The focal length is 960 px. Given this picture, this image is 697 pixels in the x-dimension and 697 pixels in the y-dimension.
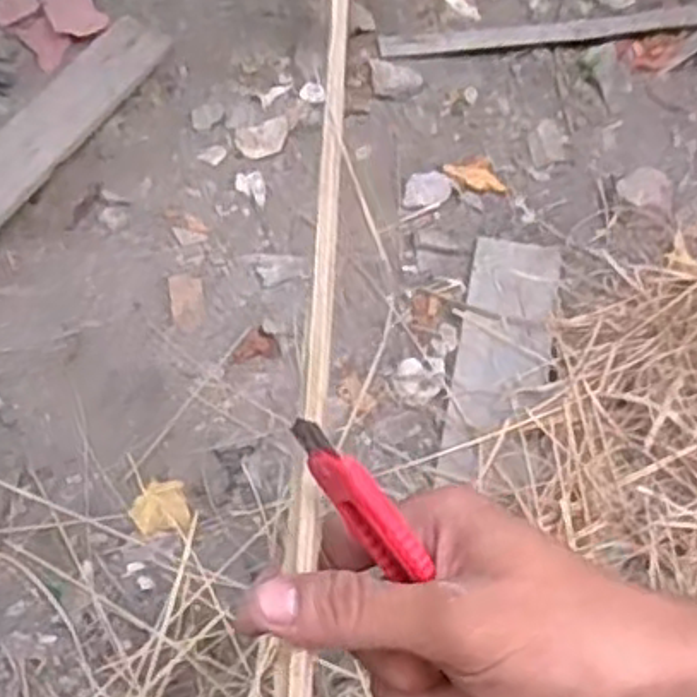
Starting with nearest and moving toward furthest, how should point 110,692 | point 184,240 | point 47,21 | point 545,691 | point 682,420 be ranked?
point 545,691
point 110,692
point 682,420
point 184,240
point 47,21

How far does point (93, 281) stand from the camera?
1.143 metres

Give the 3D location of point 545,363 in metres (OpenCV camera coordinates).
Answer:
(0.222, 0.019, 1.084)

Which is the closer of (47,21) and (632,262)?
(632,262)

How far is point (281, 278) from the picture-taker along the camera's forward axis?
3.834 ft

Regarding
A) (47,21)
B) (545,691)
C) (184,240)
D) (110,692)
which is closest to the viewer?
(545,691)

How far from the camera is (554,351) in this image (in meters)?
1.096

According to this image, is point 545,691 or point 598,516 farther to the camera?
point 598,516

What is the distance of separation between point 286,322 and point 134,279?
0.185m

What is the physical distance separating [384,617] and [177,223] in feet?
3.205

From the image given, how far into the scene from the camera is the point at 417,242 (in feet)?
3.995

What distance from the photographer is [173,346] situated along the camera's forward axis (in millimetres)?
1091

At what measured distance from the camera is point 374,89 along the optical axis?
134.6cm

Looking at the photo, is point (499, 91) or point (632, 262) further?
point (499, 91)

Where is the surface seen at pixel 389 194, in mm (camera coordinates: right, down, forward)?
(53, -193, 1255)

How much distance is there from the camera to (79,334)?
3.614 feet

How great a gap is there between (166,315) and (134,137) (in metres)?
0.281

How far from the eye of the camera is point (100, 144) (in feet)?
4.085

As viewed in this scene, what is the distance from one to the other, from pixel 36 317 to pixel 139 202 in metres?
0.199

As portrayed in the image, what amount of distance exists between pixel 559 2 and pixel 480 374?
67.1cm

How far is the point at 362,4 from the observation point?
4.546 ft

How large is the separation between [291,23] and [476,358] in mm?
578

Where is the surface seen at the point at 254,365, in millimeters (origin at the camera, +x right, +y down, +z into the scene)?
(-106, 21, 1087)
